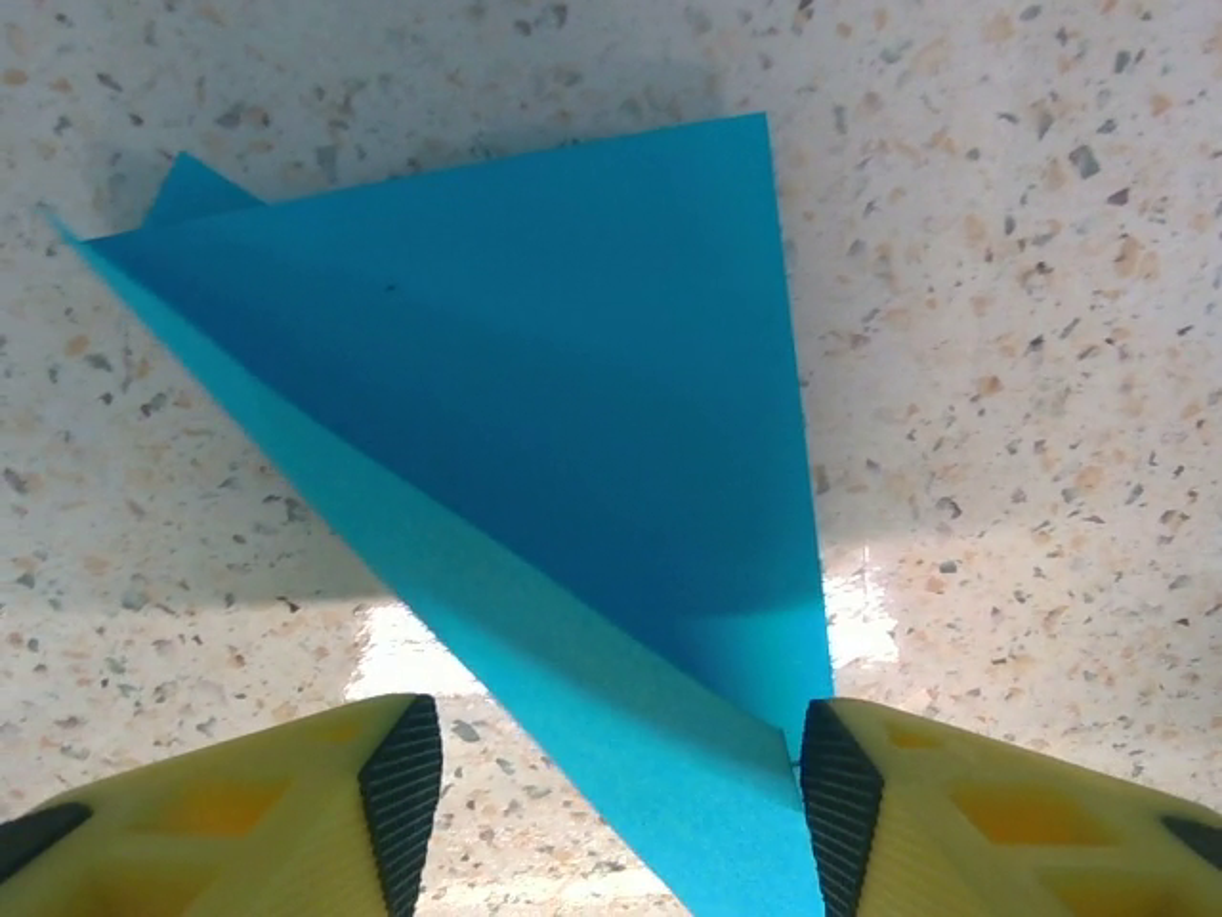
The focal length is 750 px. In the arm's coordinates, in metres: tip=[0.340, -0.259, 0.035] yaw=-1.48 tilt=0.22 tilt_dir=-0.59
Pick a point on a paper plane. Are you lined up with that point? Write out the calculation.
Paper plane: pixel (556, 402)
Going straight down, the gripper lands at: (606, 659)
Error right in the image ~ -0.007 m
Error up in the image ~ 0.039 m
Image right, in the arm's axes = (cos(yaw), sin(yaw)) = (cos(-1.48), sin(-1.48)) = (0.091, -0.996)
Image up, in the arm's axes = (-sin(yaw), cos(yaw)) = (0.996, 0.091)
Move = error right * image right + error up * image up = -0.007 * (0.091, -0.996) + 0.039 * (0.996, 0.091) = (0.038, 0.011) m
Target = tip + move = (0.340, -0.259) + (0.038, 0.011) = (0.378, -0.248) m
Length of the move = sqrt(0.038**2 + 0.011**2) = 0.040 m
Lined up (within 0.02 m)? 0.040 >= 0.02, so no
